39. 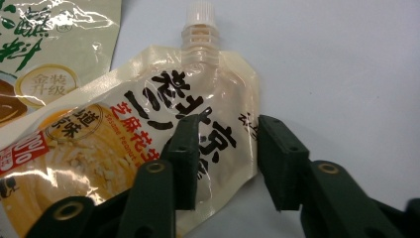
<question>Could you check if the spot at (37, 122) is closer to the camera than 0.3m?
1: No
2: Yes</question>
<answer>2</answer>
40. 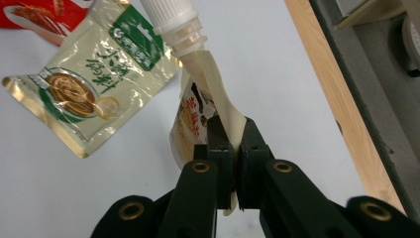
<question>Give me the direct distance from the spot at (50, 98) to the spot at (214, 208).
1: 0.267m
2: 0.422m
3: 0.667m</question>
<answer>1</answer>
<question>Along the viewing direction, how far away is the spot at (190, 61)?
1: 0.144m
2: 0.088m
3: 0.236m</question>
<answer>2</answer>
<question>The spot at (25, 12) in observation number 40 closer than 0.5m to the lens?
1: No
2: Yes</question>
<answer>2</answer>
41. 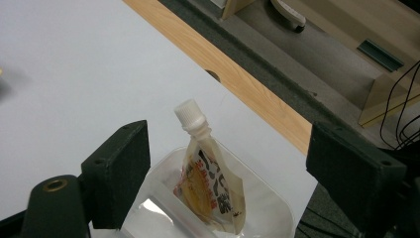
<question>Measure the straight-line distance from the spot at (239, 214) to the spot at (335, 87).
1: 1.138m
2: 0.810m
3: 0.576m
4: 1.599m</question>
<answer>4</answer>
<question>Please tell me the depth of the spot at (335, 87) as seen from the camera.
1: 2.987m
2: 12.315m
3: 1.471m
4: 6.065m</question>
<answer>3</answer>
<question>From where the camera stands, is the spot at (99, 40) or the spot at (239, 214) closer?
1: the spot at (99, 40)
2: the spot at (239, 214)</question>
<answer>2</answer>
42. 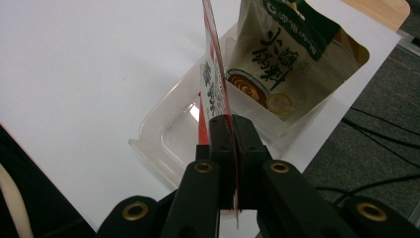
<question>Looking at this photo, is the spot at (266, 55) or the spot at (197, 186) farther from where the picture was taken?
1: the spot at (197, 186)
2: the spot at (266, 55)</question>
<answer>2</answer>
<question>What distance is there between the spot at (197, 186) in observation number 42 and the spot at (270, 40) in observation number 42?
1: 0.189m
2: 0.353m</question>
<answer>1</answer>
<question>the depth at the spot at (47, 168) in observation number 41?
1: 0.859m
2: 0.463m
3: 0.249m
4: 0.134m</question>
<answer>3</answer>
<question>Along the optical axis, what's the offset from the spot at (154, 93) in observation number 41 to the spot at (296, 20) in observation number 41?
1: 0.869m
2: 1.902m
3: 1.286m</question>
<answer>3</answer>
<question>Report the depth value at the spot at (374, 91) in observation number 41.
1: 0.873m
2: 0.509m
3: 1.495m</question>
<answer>3</answer>
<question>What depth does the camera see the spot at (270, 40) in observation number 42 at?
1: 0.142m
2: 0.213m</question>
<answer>2</answer>
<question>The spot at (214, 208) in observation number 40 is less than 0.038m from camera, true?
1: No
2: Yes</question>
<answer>1</answer>
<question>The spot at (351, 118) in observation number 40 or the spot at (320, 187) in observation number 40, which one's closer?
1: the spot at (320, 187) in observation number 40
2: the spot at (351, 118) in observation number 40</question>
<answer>1</answer>
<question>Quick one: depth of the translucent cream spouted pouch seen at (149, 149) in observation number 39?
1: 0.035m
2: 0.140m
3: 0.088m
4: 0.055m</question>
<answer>3</answer>
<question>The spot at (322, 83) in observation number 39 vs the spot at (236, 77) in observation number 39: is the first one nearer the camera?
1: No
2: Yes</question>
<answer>1</answer>
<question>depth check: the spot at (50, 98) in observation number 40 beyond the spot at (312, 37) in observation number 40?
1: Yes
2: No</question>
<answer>2</answer>
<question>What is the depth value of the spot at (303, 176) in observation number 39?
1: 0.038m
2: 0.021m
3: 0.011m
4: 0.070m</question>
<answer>4</answer>
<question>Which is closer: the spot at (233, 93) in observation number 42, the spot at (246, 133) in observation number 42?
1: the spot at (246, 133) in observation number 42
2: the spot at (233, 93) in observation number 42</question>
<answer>1</answer>
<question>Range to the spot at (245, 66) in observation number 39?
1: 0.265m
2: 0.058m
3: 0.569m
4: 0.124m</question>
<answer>4</answer>
